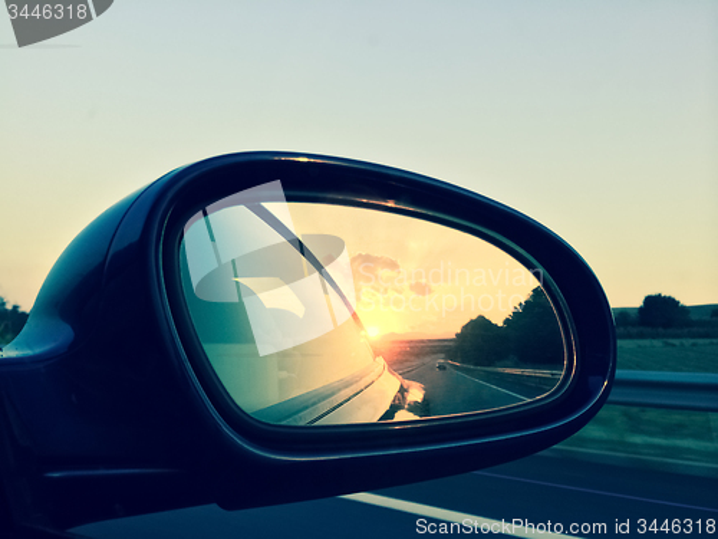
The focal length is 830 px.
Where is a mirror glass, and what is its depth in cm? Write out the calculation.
Position in the image: (361, 314)
Opposite edges: (183, 276), (565, 354)
Apparent span = √((565 - 183)² + (354 - 276)²) = 390 px
True span ≈ 16.5 cm
Depth = focal length × true span / apparent span = 830 × 16.5 / 390 = 35.1 cm
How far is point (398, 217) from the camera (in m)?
0.37
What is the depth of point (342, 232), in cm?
34.7
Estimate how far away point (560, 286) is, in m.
0.42
